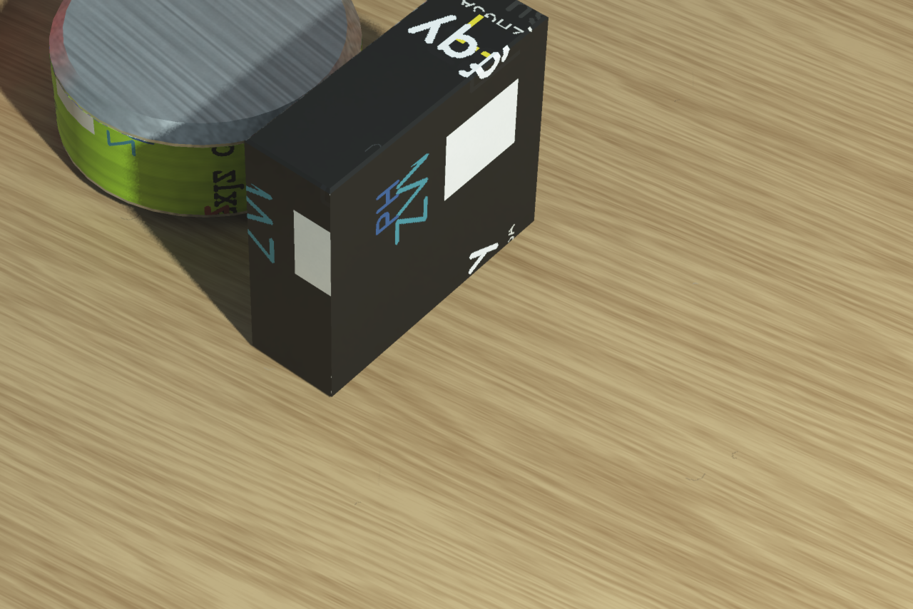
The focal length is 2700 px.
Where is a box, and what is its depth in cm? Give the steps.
Pixel: (393, 183)
Edge pixels: (251, 301), (546, 44)
Apparent size = √((546 - 251)² + (301 - 44)²) = 391 px
Actual size ≈ 9.9 cm
Depth = focal length · actual size / apparent size = 2700 · 9.9 / 391 = 68.4 cm
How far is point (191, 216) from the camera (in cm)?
72.6
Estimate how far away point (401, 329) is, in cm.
70.1
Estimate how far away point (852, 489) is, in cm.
67.3
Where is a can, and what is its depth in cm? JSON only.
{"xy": [185, 90], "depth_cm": 71.4}
